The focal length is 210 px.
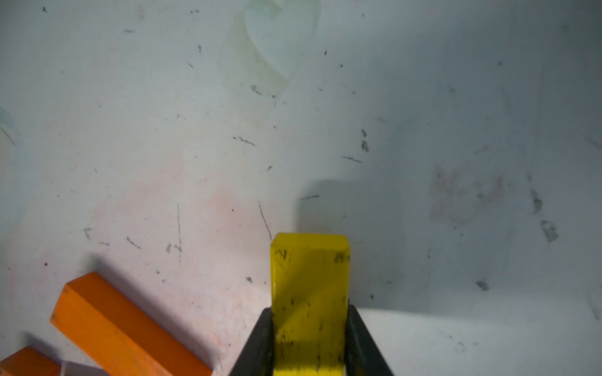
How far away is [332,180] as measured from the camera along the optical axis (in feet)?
0.31

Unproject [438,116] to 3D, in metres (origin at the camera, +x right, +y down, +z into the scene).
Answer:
(0.055, -0.029, 0.085)

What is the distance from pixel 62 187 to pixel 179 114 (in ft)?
0.29

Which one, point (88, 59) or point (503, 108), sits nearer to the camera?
point (503, 108)

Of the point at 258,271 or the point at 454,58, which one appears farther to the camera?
the point at 258,271

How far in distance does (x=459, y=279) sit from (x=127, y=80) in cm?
18.1

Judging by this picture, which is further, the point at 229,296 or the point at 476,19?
the point at 229,296

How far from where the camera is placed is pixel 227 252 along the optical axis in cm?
11.0

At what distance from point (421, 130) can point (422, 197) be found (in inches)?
1.02

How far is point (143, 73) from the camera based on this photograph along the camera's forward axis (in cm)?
10.6

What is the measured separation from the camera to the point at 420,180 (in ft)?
0.29

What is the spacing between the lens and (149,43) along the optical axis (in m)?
0.10

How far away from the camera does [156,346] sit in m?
0.11

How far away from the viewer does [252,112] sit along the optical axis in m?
0.10

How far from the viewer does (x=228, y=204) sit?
0.11m

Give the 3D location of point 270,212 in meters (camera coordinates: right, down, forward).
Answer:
(-0.016, 0.008, 0.103)

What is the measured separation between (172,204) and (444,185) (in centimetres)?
13.0

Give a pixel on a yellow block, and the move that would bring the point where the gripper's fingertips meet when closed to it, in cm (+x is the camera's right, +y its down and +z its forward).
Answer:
(309, 276), offset (0.2, -2.3, -1.9)
